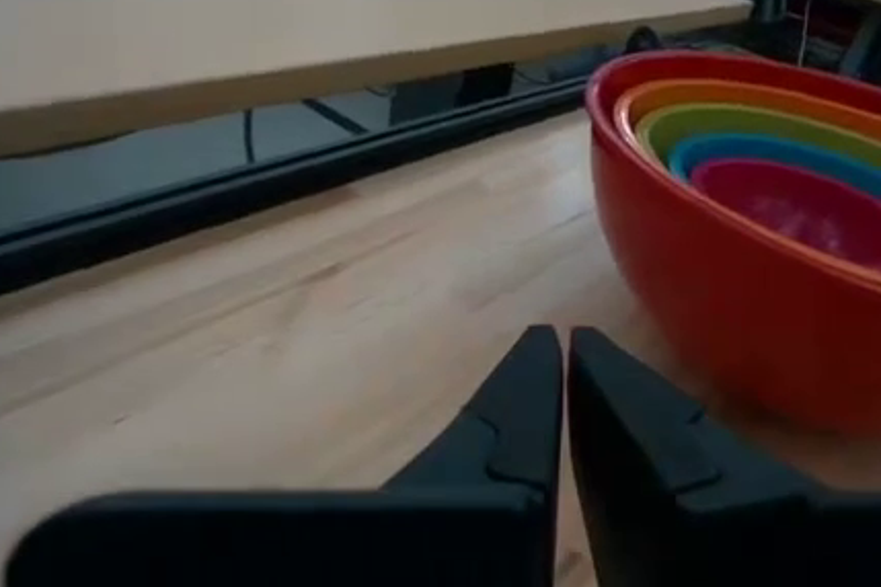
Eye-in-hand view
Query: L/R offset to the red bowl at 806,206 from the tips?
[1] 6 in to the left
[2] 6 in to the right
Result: 2
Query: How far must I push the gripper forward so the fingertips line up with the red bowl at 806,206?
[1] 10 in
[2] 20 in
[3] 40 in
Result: 1
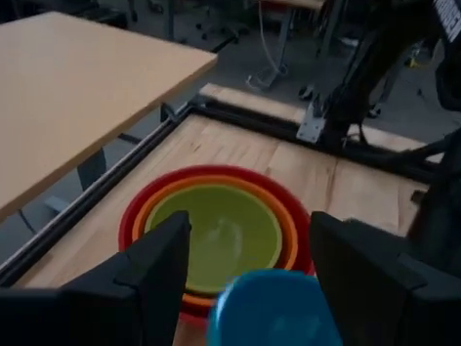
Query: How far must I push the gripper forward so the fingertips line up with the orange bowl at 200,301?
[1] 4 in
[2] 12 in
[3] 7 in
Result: 3
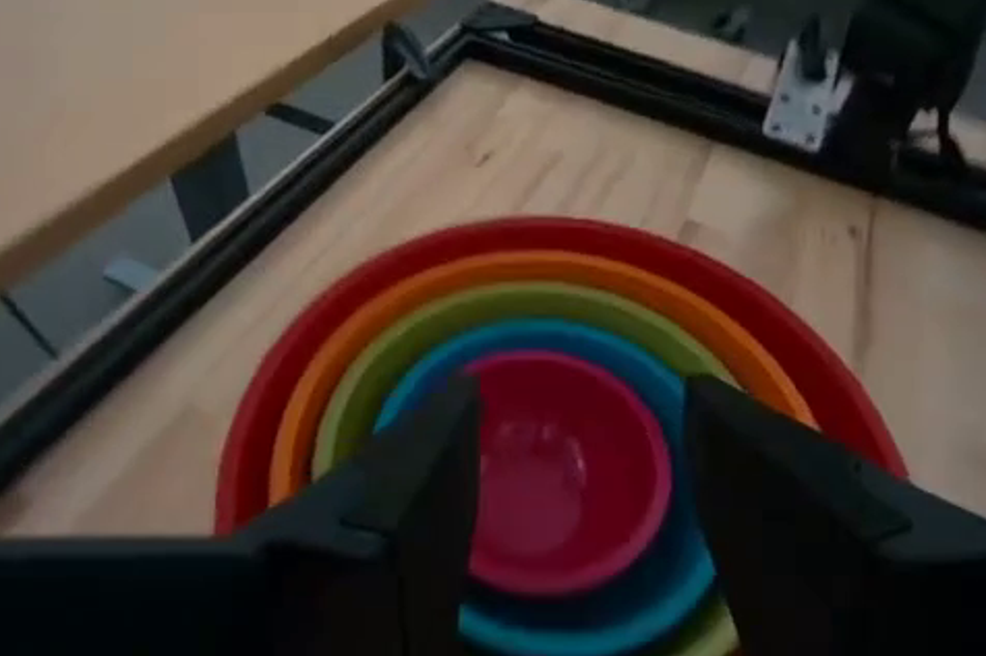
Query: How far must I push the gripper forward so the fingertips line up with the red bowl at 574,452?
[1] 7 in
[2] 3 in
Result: 1
